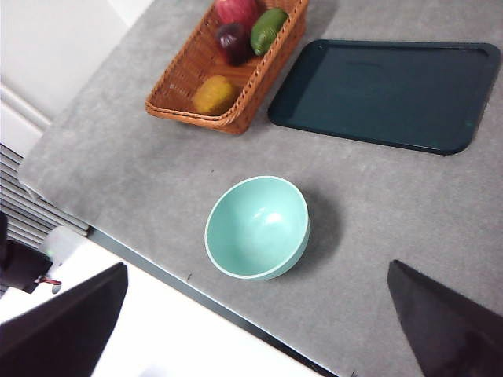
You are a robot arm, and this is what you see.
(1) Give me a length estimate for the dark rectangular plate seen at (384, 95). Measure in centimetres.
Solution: About 27.2 centimetres.
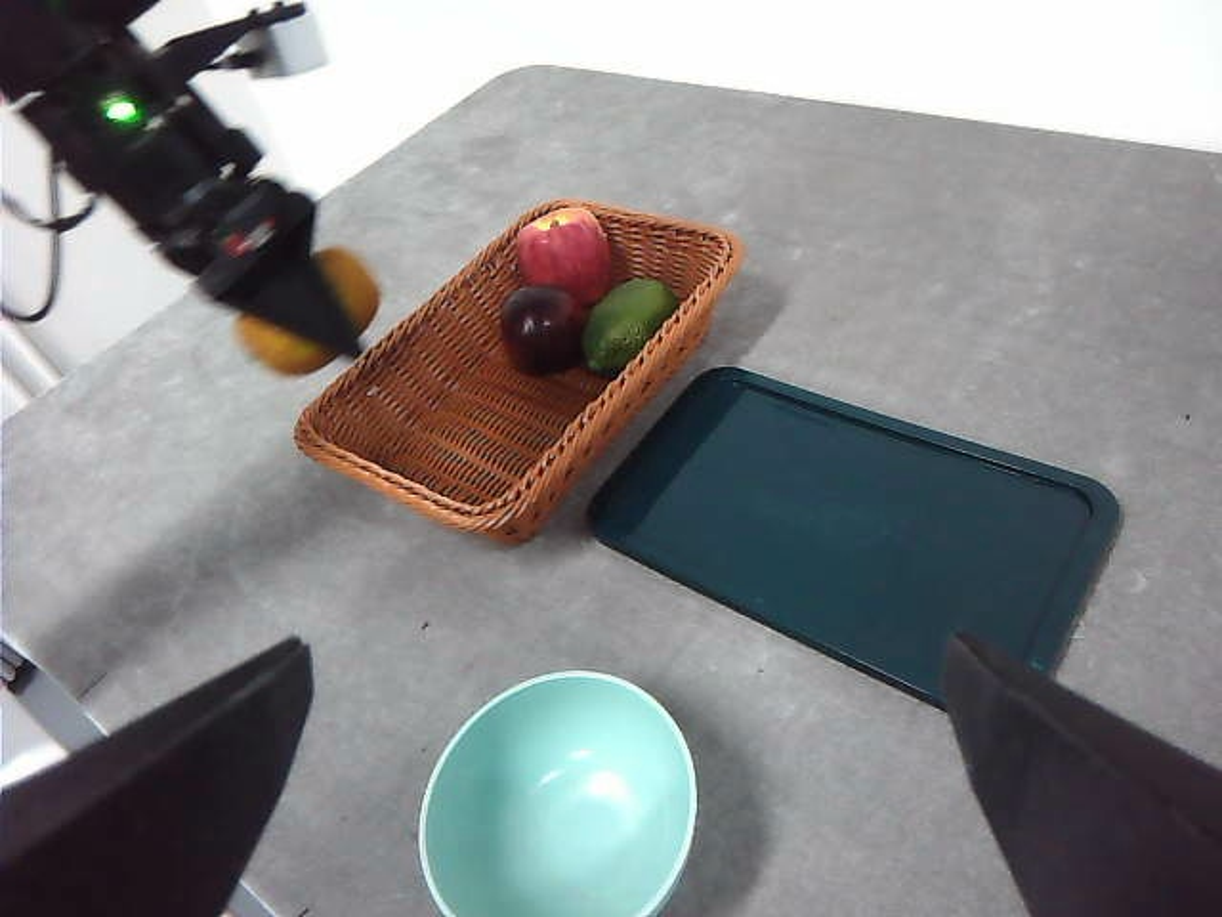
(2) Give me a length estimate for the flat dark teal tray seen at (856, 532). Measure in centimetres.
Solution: About 27.2 centimetres.
